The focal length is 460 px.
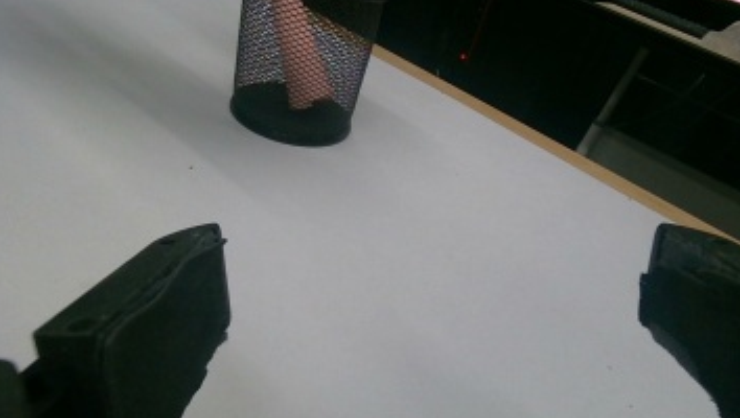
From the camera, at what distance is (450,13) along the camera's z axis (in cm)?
163.1

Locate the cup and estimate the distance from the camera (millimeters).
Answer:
(304, 55), 261 millimeters

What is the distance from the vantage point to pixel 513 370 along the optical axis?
0.19 metres

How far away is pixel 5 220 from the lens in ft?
0.61

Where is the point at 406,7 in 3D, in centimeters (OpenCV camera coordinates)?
(13.0, -70.7, 158.7)

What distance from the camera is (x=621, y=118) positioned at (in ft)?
5.06

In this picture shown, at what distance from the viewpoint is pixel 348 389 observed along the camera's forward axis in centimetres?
16.5

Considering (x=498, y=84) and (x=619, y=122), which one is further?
(x=498, y=84)

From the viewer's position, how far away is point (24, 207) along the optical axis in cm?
19.3

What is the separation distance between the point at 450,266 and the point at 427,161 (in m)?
0.11

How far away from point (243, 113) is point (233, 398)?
190mm

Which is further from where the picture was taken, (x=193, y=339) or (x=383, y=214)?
(x=383, y=214)

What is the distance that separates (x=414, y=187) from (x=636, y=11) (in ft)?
4.32

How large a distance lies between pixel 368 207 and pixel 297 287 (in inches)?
3.02

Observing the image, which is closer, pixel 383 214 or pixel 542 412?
pixel 542 412

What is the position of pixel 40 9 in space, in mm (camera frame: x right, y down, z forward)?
(-241, -147, 347)

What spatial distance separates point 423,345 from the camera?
0.626ft

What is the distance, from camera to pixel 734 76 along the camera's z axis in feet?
2.87
